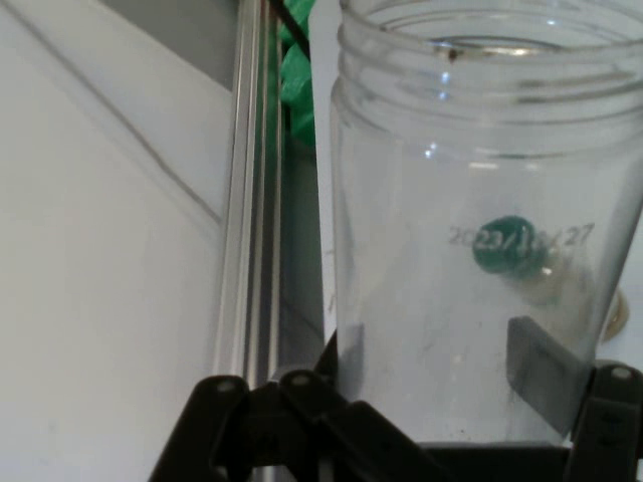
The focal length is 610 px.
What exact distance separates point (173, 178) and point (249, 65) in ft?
0.91

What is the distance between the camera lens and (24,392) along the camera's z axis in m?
0.55

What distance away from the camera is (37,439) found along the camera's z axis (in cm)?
53.2

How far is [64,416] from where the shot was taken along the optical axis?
1.842ft

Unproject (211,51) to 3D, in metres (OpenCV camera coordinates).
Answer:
(-0.182, -0.315, 1.012)

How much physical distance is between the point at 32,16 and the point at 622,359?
748 millimetres

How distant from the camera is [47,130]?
698 mm

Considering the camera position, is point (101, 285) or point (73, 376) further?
point (101, 285)

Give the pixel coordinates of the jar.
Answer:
(482,201)

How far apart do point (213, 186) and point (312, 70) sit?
21.6cm

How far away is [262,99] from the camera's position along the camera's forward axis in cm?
92.9

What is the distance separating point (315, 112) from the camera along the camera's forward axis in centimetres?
72.3

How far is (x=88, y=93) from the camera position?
76.7 cm

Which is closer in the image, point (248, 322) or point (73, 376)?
point (73, 376)

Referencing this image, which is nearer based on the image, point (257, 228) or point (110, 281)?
point (110, 281)

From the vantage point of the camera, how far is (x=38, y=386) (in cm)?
55.6

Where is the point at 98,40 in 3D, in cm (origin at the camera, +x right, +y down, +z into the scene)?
(-29.9, -27.0, 82.4)

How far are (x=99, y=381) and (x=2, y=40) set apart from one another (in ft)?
1.35
